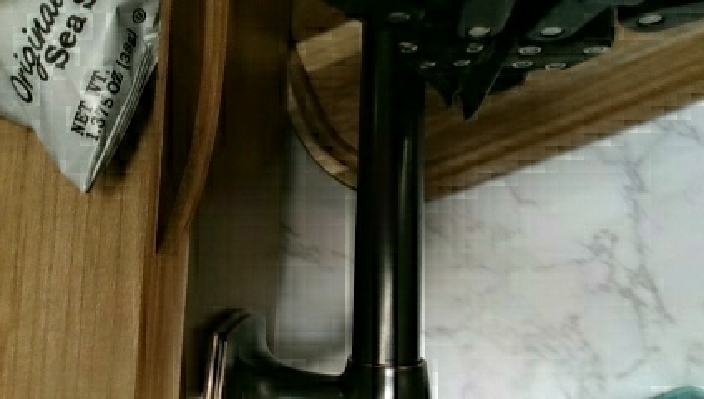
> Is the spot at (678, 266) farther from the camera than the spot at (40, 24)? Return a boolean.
true
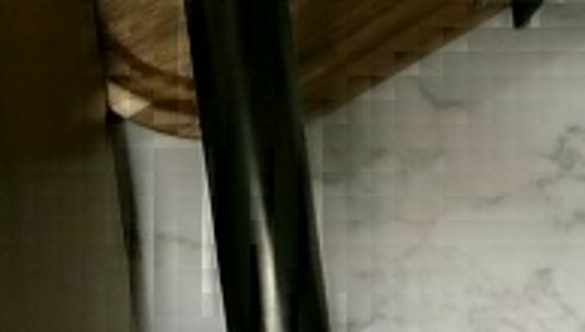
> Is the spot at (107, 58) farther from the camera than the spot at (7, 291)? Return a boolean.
true
